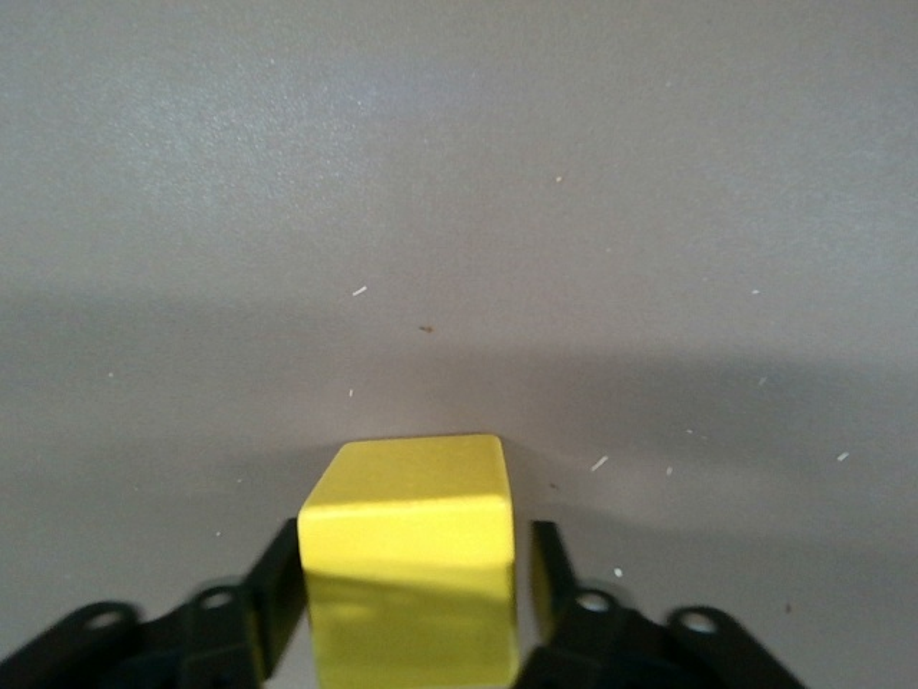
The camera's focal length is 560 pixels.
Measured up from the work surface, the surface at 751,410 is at 0.0cm.
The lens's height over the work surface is 16.7cm.
